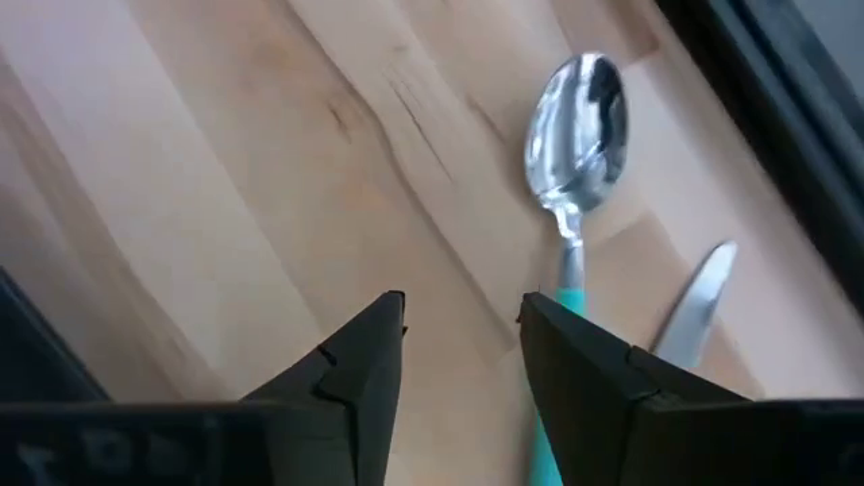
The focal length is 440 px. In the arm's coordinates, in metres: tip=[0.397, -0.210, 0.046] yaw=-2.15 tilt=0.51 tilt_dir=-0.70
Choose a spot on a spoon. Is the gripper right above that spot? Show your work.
Spoon: pixel (577, 130)
Where the gripper would land: (445, 313)
Error right in the picture ≈ 0.048 m
Error up in the picture ≈ 0.069 m
Picture right, in the arm's axes = (cos(yaw), sin(yaw)) = (cos(-2.15), sin(-2.15)) = (-0.547, -0.837)
Picture up, in the arm's axes = (-sin(yaw), cos(yaw)) = (0.837, -0.547)
Move = error right × picture right + error up × picture up = 0.048 × (-0.547, -0.837) + 0.069 × (0.837, -0.547) = (0.031, -0.078) m
New position = tip + move = (0.397, -0.210) + (0.031, -0.078) = (0.428, -0.288) m
Distance to move = √(0.031² + (-0.078)²) = 0.084 m
Lined up (within 0.02 m)? 0.084 ≥ 0.02, so no
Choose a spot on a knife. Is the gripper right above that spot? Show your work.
Knife: pixel (682, 342)
Where the gripper would land: (445, 313)
Error right in the picture ≈ 0.097 m
Error up in the picture ≈ -0.012 m
Picture right, in the arm's axes = (cos(yaw), sin(yaw)) = (cos(-2.15), sin(-2.15)) = (-0.547, -0.837)
Picture up, in the arm's axes = (-sin(yaw), cos(yaw)) = (0.837, -0.547)
Move = error right × picture right + error up × picture up = 0.097 × (-0.547, -0.837) + (-0.012) × (0.837, -0.547) = (-0.063, -0.075) m
New position = tip + move = (0.397, -0.210) + (-0.063, -0.075) = (0.334, -0.285) m
Distance to move = √((-0.063)² + (-0.075)²) = 0.098 m
Lined up (within 0.02 m)? 0.098 ≥ 0.02, so no
